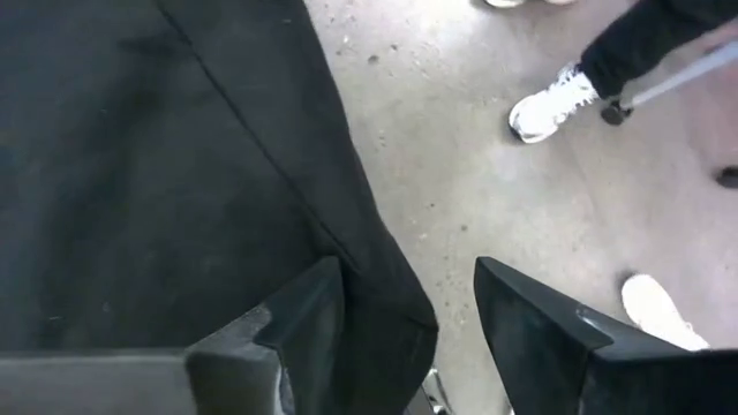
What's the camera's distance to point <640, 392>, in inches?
1.9 in from the camera.
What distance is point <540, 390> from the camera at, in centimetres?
I'd estimate 7.2 cm.
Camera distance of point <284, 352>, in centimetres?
Depth: 6.1 cm.
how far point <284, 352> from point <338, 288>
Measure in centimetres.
approx 3.7 cm
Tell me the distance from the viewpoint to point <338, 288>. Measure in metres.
0.098 m or so.
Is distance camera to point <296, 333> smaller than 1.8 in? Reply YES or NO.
NO
